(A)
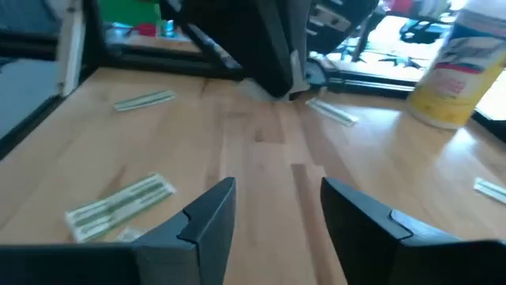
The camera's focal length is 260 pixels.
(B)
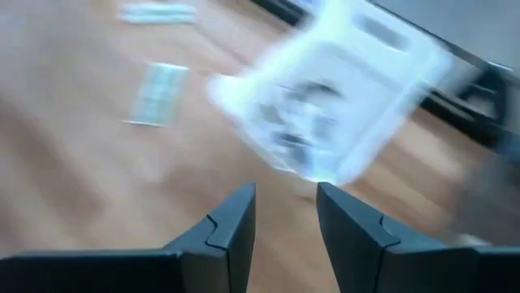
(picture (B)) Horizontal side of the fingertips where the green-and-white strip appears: left
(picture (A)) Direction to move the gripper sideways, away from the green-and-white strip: right.
